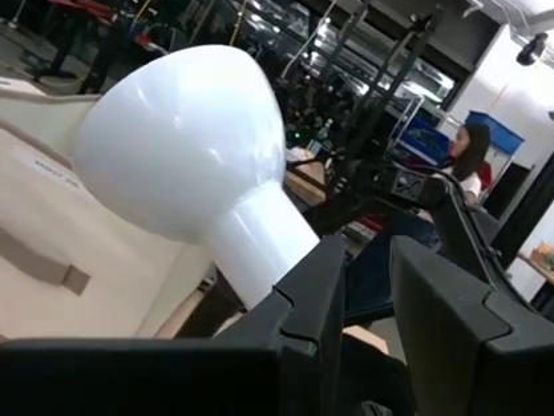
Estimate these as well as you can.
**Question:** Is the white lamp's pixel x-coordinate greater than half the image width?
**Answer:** no

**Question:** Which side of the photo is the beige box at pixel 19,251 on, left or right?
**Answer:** left

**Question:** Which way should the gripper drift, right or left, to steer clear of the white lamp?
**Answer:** right

